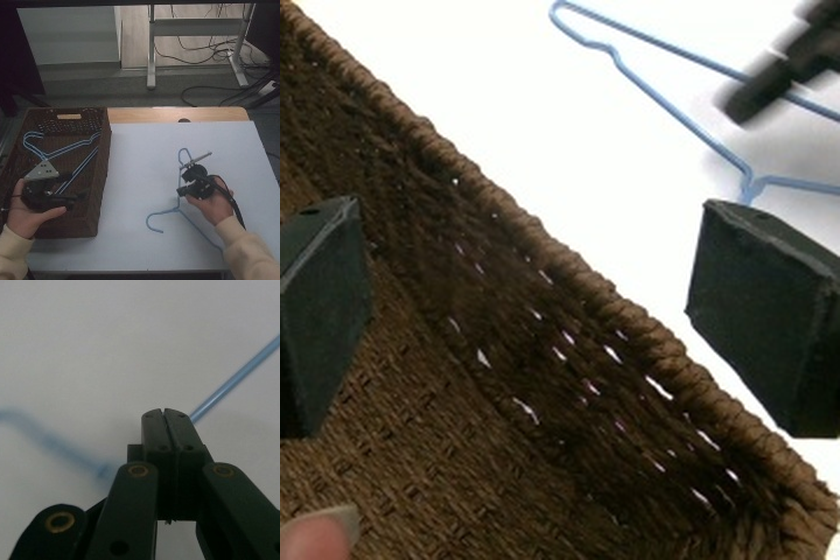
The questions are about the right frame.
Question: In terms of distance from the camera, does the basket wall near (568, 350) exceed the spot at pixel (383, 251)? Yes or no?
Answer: no

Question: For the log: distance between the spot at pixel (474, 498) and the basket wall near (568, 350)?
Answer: 9.1 centimetres

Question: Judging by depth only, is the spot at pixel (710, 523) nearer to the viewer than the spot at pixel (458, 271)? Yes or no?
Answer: yes

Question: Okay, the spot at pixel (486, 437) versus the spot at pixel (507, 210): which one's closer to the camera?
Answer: the spot at pixel (507, 210)

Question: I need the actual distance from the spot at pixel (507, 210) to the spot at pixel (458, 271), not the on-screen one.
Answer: 5.6 centimetres

